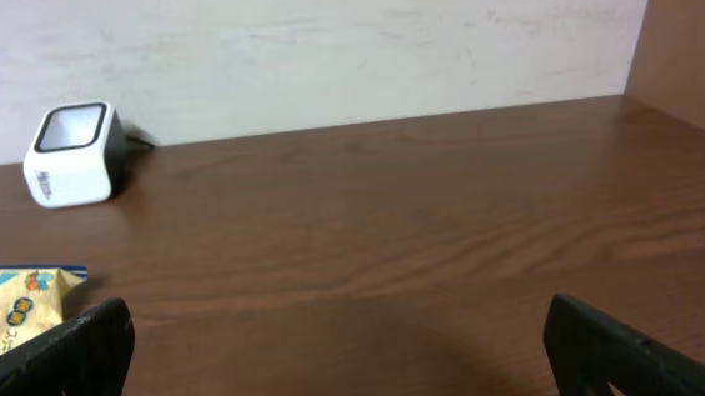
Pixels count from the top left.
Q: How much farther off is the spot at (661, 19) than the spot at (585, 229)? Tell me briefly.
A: By about 18.2 cm.
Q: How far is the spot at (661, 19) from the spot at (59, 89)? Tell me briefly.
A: I'd say 81.8 cm.
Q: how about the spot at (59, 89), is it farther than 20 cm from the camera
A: yes
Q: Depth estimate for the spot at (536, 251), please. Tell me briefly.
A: About 35.6 cm.
